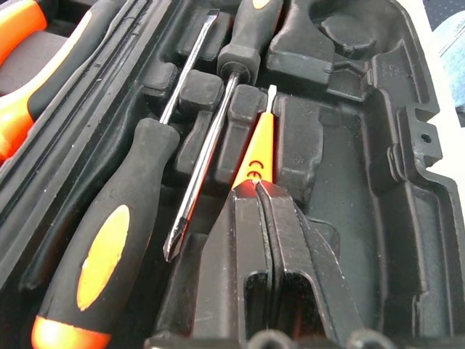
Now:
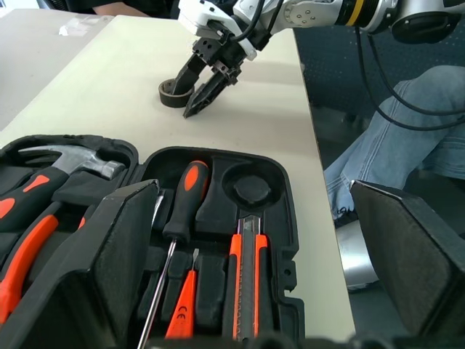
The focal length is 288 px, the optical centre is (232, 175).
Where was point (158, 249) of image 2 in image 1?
[213, 77]
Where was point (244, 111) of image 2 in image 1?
out of view
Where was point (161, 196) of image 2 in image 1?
[213, 16]
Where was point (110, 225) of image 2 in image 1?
on the gripper
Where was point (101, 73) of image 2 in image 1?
out of view
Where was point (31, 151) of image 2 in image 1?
out of view
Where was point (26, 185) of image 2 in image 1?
out of view
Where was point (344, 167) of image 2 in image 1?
hidden
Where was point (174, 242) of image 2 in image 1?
[234, 76]
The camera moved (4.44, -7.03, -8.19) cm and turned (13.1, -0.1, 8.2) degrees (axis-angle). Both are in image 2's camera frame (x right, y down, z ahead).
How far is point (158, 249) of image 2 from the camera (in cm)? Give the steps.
Same point in image 1: (213, 77)
Lens distortion: small
With the camera's turn undone = (213, 77) rotated by (-13.1, 0.1, -8.2) degrees = (206, 150)
Disparity in y = 150 - 249 = -99 px
Pixels from centre = 150 - 175 = -25 px
Depth = (focal length * move down - pixels from centre * move ahead) / disparity = (288 * (-7.03) - (-25) * (-8.19)) / (-99) = (-2024.64 - 204.75) / (-99) = -2229.39 / (-99) = 22.5 cm
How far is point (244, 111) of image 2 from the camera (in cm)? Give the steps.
Same point in image 1: out of view, so can't triangulate
Depth: about 39.2 cm
